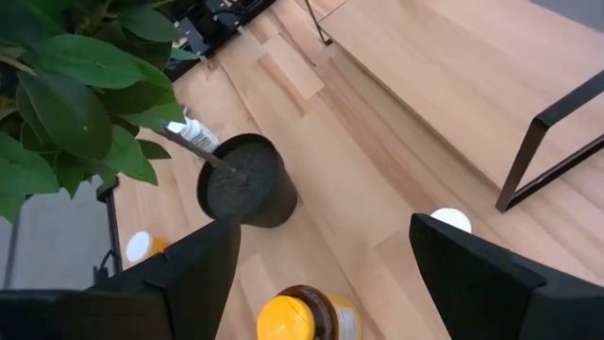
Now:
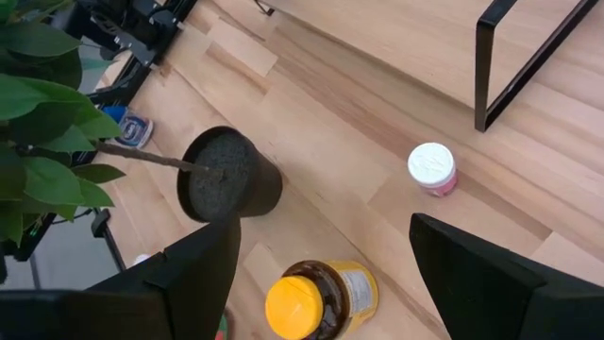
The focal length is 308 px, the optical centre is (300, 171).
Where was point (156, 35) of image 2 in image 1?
[215, 31]
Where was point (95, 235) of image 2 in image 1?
[98, 198]
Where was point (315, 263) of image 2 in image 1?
[313, 290]
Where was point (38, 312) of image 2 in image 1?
on the gripper
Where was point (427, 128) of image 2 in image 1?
[450, 194]
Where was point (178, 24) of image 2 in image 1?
[239, 27]
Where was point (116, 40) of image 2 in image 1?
[176, 24]
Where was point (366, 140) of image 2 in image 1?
[388, 187]
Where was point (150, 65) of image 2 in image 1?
[201, 56]
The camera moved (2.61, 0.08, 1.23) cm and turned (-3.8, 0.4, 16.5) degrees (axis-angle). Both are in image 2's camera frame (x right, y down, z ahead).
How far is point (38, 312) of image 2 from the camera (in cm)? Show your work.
In image 1: it moves with the camera, so can't triangulate
Depth by eye: about 3.5 cm
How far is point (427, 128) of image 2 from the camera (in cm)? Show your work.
In image 1: (450, 194)
Lens distortion: small
With the camera's turn undone = (450, 194) rotated by (3.8, -0.4, -16.5) degrees = (445, 131)
Disparity in x = 445 - 427 = 18 px
Pixels from centre = 445 - 300 = 145 px
Depth = (focal length * move right - pixels from centre * move ahead) / disparity = (308 * 2.61 - 145 * 1.23) / 18 = (803.88 - 178.35) / 18 = 625.53 / 18 = 34.8 cm
